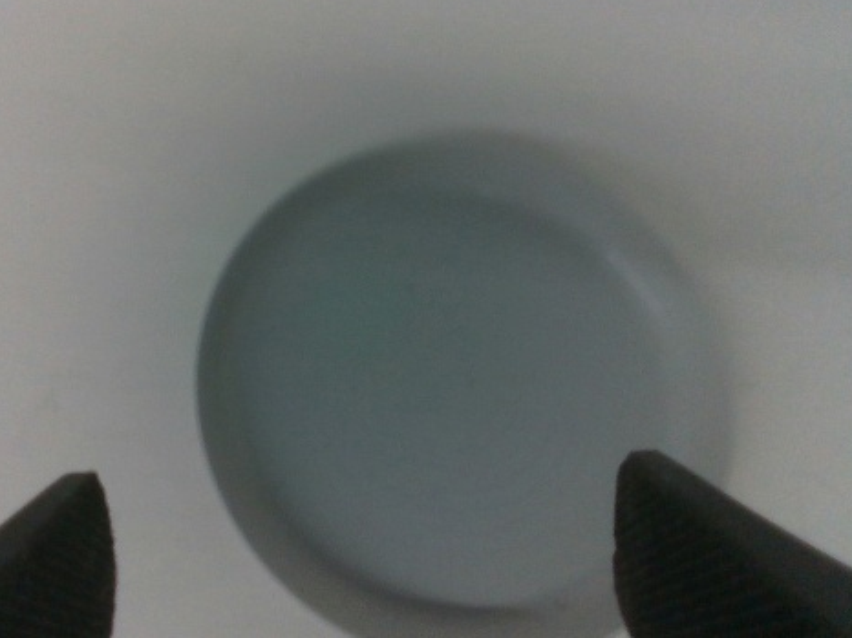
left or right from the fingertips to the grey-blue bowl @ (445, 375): Right.
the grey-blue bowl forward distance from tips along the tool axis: 6.7 inches.
